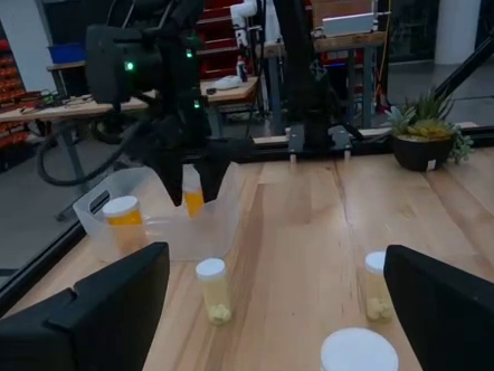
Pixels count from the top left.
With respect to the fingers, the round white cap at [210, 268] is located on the left.
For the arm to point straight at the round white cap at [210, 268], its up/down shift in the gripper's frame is 114 millimeters down.
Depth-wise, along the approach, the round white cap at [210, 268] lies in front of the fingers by 190 millimeters.
